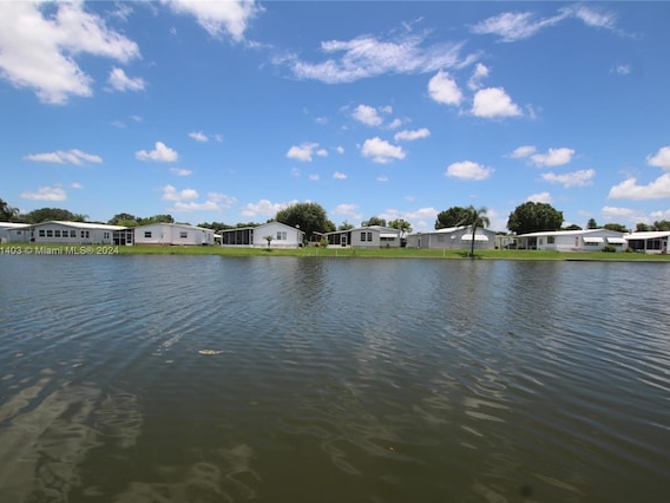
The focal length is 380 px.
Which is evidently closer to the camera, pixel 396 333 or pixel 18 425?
pixel 18 425

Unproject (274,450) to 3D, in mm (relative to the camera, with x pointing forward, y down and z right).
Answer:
(5199, 2687, -815)

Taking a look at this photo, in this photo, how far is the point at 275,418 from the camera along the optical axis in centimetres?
614

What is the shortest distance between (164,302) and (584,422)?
15129mm

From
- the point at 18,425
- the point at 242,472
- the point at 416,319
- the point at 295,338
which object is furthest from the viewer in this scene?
the point at 416,319

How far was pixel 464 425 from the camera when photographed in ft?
19.5

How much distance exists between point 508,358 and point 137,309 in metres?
12.8

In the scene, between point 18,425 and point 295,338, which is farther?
point 295,338

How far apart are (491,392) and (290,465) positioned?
428 centimetres

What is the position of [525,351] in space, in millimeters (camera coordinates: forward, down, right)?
(9975, 2639, 5031)

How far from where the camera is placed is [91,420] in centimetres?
602

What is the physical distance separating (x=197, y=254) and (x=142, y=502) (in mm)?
55924

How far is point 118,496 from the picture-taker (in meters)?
4.27

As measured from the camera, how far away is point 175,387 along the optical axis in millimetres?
7356

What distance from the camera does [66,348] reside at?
32.0 feet

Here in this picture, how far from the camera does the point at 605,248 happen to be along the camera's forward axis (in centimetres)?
7027

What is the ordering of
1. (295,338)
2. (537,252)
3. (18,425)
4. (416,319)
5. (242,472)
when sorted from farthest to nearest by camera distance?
1. (537,252)
2. (416,319)
3. (295,338)
4. (18,425)
5. (242,472)

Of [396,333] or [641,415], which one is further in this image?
[396,333]

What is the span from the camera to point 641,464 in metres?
4.94

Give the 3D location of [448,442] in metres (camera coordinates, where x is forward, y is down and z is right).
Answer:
(5.45, 2.73, 1.64)

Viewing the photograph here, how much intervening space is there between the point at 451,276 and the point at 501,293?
30.6 feet

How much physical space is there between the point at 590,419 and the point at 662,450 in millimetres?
1020

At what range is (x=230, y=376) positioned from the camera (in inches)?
314
